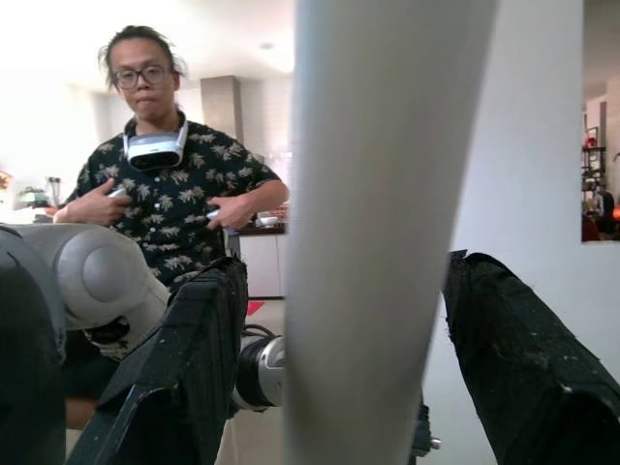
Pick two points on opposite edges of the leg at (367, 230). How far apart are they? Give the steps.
Physical span ≈ 3.2 cm
Opposite edges: (290, 228), (451, 234)
Apparent span = sqrt((451 - 290)^2 + (234 - 228)^2) = 161 px
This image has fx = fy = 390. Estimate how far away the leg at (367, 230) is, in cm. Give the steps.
Distance = focal length * physical span / apparent span = 390 * 3.2 / 161 = 7.8 cm
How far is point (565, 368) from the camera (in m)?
0.060
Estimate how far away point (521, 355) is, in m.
0.065
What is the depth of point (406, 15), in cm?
5.9
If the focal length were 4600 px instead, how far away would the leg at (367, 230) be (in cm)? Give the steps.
Distance = focal length * physical span / apparent span = 4600 * 3.2 / 161 = 91.4 cm
